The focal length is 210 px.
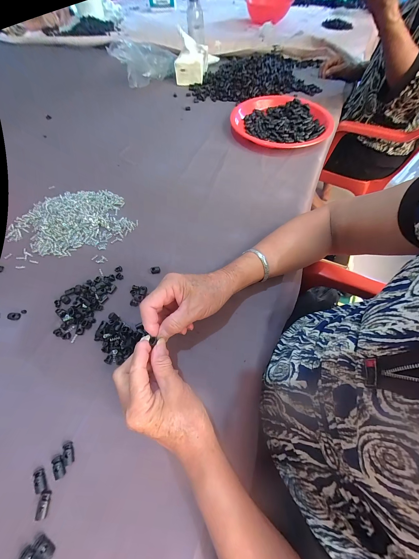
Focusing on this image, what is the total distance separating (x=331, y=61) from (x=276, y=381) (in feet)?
3.508

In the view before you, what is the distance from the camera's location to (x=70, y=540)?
8.31 inches

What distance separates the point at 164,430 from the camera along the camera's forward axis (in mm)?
196

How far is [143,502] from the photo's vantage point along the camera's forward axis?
0.227 metres

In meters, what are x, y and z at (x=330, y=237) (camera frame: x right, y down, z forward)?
(0.190, -0.066, 0.328)

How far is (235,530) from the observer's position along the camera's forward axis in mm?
178

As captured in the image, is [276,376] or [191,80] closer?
[276,376]

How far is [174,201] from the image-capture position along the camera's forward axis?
1.409 ft

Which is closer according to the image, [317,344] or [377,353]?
[377,353]

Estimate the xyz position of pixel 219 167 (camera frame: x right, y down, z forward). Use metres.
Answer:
(0.024, -0.263, 0.490)

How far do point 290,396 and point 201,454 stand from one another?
0.428 ft

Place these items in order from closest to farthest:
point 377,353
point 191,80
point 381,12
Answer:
point 377,353
point 381,12
point 191,80

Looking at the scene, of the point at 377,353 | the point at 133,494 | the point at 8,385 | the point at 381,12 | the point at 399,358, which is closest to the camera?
the point at 399,358

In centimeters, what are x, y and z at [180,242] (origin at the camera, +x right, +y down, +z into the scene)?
(-5.6, -7.1, 40.0)

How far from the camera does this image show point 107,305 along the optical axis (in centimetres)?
32.9

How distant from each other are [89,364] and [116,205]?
0.311 metres

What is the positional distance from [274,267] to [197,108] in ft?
2.014

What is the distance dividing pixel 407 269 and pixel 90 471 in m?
0.413

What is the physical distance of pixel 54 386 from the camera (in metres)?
0.275

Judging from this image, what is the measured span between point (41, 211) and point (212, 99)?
62.0 centimetres

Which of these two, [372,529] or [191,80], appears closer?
[372,529]

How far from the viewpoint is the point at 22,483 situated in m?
0.230

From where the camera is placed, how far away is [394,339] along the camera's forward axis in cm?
19.3
